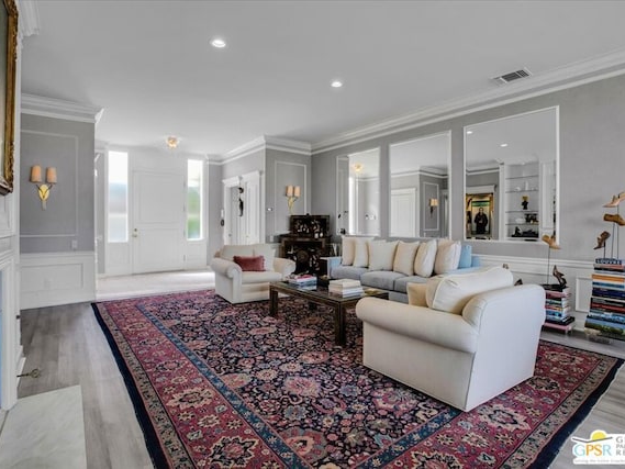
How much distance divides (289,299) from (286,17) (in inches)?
142

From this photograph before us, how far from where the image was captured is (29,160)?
4.91 m

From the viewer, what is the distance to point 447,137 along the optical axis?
514 centimetres

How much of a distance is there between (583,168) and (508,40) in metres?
1.63

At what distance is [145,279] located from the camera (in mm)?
7389

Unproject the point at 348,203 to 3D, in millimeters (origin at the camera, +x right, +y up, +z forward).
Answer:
(717, 605, 6957)

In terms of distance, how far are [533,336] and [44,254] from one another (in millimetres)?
5873

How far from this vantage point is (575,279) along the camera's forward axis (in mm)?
3829

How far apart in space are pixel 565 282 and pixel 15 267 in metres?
4.95

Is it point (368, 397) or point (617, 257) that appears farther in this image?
point (617, 257)

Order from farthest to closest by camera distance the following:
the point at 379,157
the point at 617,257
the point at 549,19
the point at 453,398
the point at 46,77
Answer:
the point at 379,157 → the point at 46,77 → the point at 617,257 → the point at 549,19 → the point at 453,398

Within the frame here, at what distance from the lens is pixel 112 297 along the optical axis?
559 cm

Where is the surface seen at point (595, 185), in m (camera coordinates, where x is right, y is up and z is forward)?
(3.01, 0.52, 3.69)

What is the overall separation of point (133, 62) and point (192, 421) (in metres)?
3.63

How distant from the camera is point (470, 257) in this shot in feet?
15.2

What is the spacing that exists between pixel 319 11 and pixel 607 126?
3173mm

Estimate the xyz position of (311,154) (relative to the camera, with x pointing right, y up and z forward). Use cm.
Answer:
(-2, 174, 771)

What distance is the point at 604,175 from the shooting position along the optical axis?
3625mm

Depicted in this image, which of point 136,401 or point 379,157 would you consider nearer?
point 136,401

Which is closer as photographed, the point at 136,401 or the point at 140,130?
the point at 136,401

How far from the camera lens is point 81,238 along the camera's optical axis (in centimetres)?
529

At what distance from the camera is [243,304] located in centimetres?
490

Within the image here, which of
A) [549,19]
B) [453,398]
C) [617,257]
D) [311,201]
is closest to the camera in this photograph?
[453,398]
